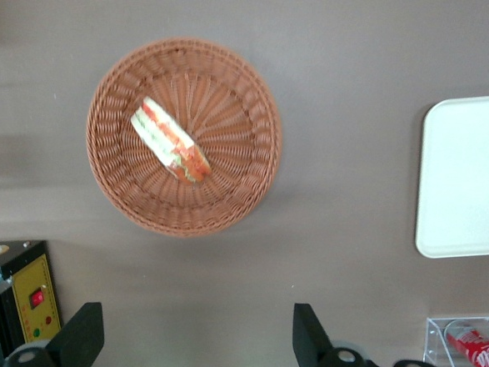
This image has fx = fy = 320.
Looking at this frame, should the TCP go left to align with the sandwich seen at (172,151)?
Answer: Yes
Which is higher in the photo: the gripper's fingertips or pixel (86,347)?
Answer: The gripper's fingertips
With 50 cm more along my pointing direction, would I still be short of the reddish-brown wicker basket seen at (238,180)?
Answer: No
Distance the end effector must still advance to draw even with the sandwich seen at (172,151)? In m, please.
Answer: Around 0.273 m
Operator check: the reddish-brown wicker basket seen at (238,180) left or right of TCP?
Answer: Right
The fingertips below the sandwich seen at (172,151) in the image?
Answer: Yes
